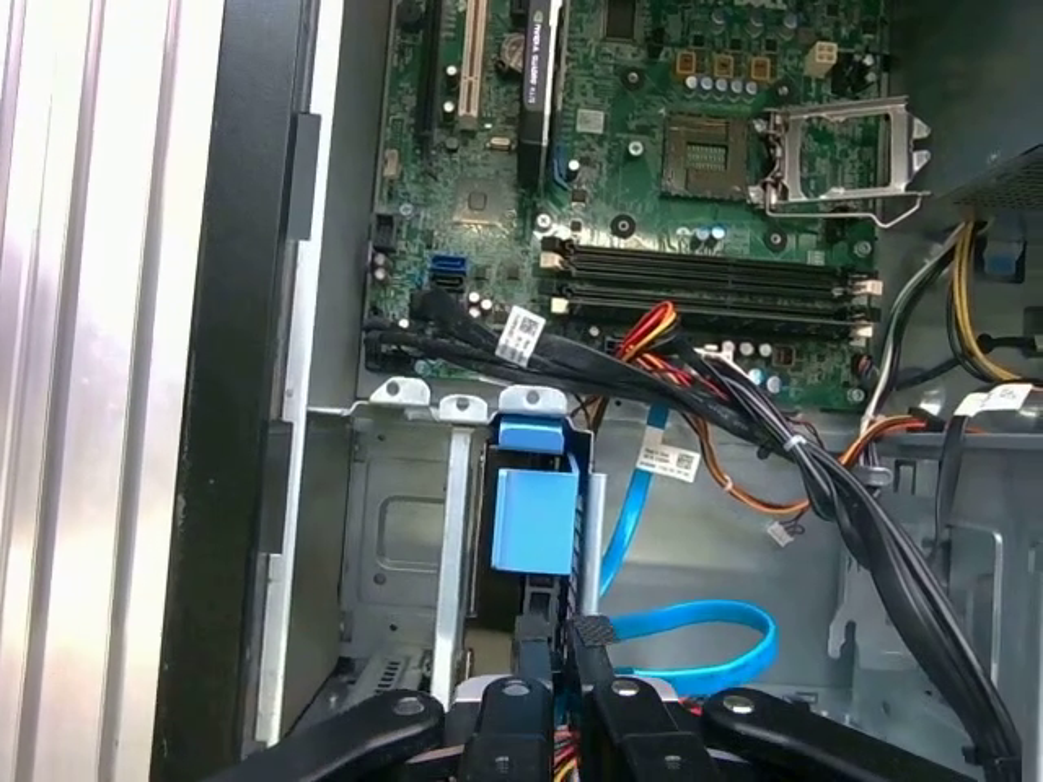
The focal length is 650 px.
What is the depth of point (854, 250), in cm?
31.8
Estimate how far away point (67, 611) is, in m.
0.32
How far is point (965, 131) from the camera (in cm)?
27.1
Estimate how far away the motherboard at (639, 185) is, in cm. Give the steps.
True size: about 23.1 cm
Edge pixels: (380, 162), (859, 206)
Size in the image = sqrt((859 - 380)^2 + (206 - 162)^2) = 481 px
Depth = focal length * true size / size in the image = 650 * 23.1 / 481 = 31.2 cm
